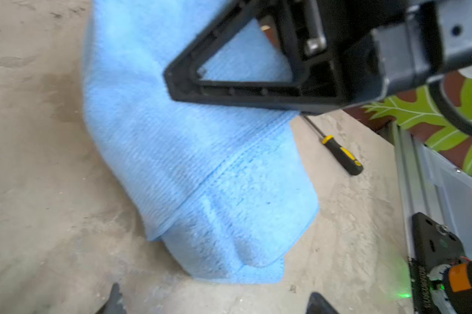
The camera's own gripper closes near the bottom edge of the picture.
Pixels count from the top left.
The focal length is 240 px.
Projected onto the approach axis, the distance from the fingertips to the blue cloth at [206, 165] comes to 4 cm.
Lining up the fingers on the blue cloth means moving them 1 cm left and 4 cm up.
